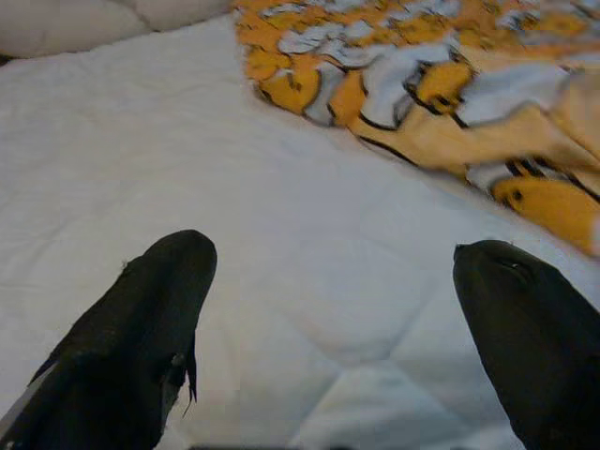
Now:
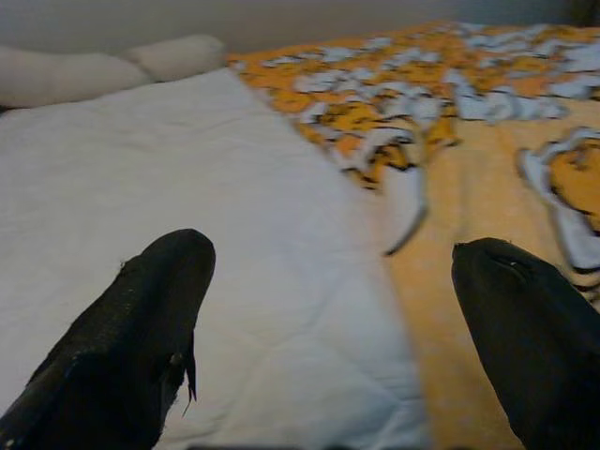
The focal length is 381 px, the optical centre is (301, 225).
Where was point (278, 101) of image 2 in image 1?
[249, 65]
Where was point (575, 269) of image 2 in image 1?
hidden
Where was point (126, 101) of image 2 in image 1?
[114, 55]
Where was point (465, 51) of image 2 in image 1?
[489, 1]
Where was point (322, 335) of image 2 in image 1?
hidden
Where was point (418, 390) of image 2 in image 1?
out of view
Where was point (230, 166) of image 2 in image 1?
[166, 146]
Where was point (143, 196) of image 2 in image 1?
[72, 176]
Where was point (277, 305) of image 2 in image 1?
hidden
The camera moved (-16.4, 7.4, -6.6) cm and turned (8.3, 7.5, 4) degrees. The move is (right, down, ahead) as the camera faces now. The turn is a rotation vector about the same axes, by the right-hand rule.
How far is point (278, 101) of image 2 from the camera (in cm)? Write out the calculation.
Match in image 1: (249, 65)
Lens distortion: small
Corrected for the turn = (249, 65) rotated by (-8.3, -7.5, -4) degrees = (192, 129)
Parallax in x = 192 - 278 = -86 px
Pixels from centre = 192 - 301 = -109 px
Depth = (focal length * move right - pixels from centre * move ahead) / parallax = (381 * (-16.4) - (-109) * (-6.6)) / (-86) = (-6248.4 - 719.4) / (-86) = -6967.8 / (-86) = 81.0 cm
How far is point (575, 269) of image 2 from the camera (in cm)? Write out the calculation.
Match in image 1: hidden, so can't triangulate
Estimated depth ≈ 34.6 cm
